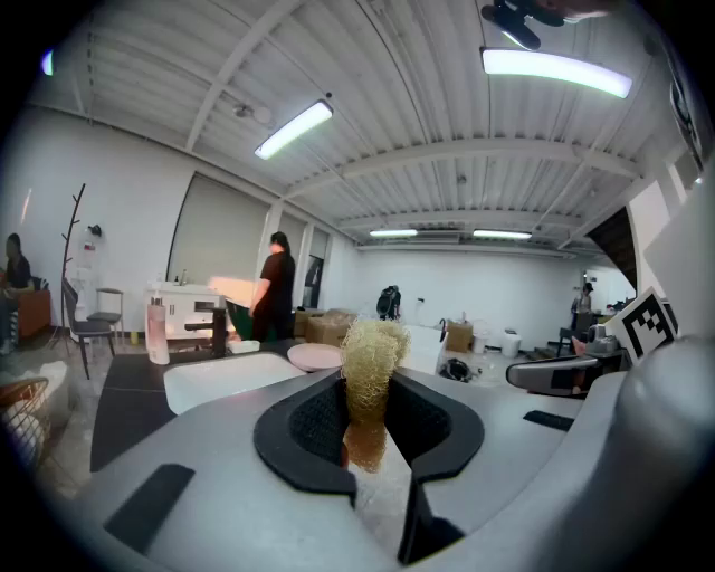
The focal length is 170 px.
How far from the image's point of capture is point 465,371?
7.179 feet

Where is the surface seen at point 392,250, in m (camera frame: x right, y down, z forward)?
(0.902, -1.075, 5.219)

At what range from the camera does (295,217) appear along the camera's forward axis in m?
3.592

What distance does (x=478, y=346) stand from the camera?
135.90 inches

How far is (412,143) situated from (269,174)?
8.149 feet

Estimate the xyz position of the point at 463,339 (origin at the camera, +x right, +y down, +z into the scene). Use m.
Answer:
(2.269, 1.244, 3.472)

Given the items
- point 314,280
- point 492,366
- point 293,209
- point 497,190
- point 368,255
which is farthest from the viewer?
point 368,255

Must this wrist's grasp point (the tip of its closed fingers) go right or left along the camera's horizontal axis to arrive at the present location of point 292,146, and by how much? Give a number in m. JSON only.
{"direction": "left", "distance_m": 1.022}

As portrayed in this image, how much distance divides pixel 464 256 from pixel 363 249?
305.0cm

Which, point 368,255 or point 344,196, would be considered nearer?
point 344,196

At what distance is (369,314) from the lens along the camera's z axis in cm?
534.1

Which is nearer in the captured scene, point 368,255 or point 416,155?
point 416,155

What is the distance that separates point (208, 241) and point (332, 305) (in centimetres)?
336.6

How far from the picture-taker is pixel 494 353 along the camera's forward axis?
3.349 metres

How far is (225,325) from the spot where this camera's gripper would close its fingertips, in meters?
0.683

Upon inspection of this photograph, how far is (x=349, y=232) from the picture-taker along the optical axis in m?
4.964

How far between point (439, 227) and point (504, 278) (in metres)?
2.158

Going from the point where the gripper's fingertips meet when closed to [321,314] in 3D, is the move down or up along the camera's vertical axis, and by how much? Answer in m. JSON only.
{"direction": "down", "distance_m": 0.556}

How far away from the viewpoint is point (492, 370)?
2.404 meters

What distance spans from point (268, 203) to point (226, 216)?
36.07 inches

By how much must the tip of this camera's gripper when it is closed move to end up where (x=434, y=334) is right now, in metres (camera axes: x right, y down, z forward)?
(1.066, 0.710, 2.330)

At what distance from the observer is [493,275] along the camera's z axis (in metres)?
3.772

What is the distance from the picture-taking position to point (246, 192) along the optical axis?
2.529 metres

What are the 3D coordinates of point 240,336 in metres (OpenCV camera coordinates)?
(-1.942, 0.820, 2.270)

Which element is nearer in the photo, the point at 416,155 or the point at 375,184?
the point at 416,155

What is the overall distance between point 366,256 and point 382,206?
7.727 feet

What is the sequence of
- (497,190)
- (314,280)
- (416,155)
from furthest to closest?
(314,280)
(497,190)
(416,155)
